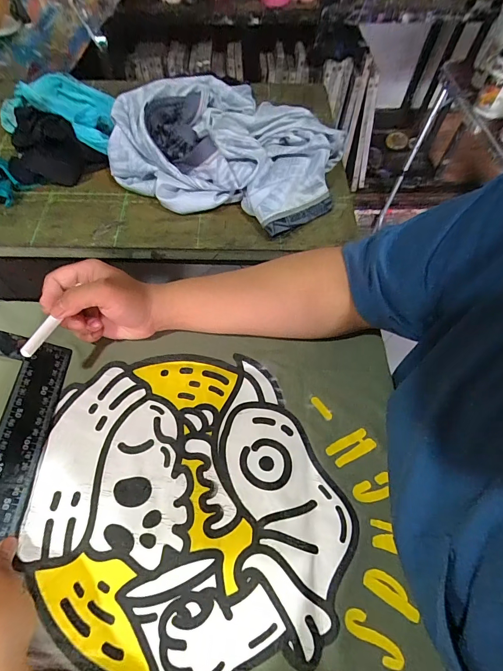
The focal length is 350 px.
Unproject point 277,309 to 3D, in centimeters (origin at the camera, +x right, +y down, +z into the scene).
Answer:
(2.3, -2.4, 33.8)

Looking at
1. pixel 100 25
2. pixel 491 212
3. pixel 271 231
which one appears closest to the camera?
pixel 491 212

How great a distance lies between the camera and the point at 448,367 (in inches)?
9.70

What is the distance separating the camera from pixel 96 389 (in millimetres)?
327

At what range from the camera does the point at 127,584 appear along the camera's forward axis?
0.799ft

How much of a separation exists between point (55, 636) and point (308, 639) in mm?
183

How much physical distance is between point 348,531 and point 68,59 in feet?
5.603

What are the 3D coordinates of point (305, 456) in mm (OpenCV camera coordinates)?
(48, 110, 307)

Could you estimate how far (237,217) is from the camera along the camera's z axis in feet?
1.543

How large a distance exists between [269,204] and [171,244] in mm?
129

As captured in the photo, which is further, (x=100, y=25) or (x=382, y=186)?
(x=382, y=186)

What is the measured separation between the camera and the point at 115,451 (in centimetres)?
29.7

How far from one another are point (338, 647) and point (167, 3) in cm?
209.5

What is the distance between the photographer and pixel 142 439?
0.304 m

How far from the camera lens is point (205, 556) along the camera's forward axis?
0.850 ft

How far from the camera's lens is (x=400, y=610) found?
0.826ft

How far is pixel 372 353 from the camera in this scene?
14.53 inches

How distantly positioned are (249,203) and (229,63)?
1.340m

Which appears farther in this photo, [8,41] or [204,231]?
[8,41]

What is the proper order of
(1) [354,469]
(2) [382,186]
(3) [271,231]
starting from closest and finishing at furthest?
1. (1) [354,469]
2. (3) [271,231]
3. (2) [382,186]

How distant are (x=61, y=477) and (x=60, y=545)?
0.175ft

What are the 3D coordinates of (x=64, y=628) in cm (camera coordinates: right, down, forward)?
(-13.6, 21.4, 22.8)
